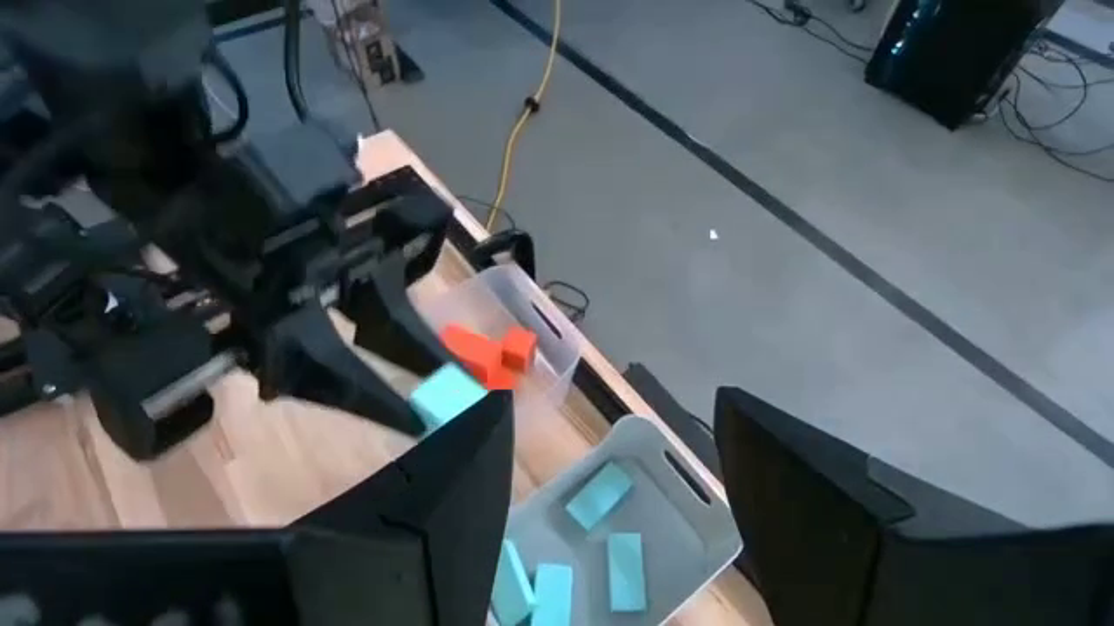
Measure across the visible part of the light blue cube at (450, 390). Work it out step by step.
Physical size ≈ 3.3 cm
Edges: (418, 413), (471, 376)
Size in the image = √((471 - 418)² + (413 - 376)²) = 65 px
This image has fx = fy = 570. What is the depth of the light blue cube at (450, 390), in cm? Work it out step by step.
Distance from the camera = focal length · physical size / size in the image = 570 · 3.3 / 65 = 28.9 cm
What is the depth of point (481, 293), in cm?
65.4
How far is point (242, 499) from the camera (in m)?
0.508
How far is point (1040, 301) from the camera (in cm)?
188.1
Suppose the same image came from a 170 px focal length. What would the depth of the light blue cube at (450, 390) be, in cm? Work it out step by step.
Distance from the camera = focal length · physical size / size in the image = 170 · 3.3 / 65 = 8.6 cm
